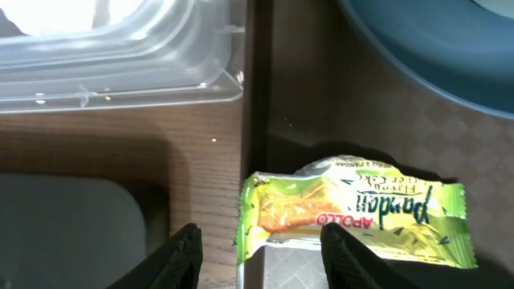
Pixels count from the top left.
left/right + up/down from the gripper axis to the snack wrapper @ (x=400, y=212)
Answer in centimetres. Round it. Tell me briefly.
Move 8 cm to the right and 3 cm down.
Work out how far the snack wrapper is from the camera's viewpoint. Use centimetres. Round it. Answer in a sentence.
Judging by eye, the snack wrapper is 15 cm from the camera.
